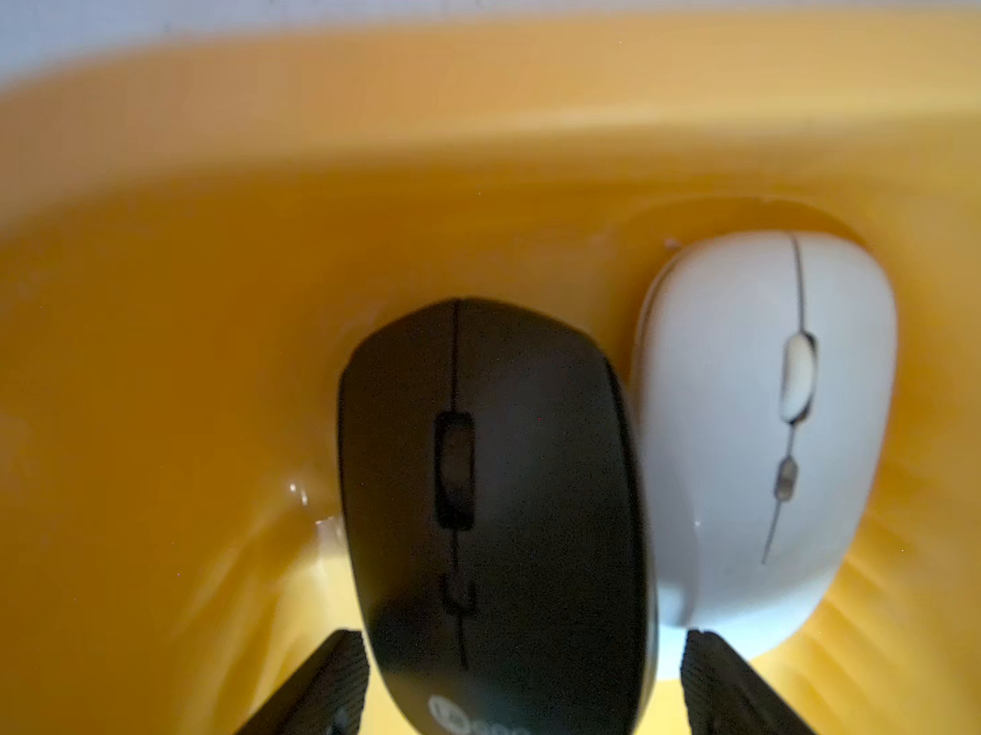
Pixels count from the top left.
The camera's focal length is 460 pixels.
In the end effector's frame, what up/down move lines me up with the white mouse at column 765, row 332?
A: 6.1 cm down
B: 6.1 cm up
B: 6.1 cm up
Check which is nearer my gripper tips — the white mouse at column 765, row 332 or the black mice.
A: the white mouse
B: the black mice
B: the black mice
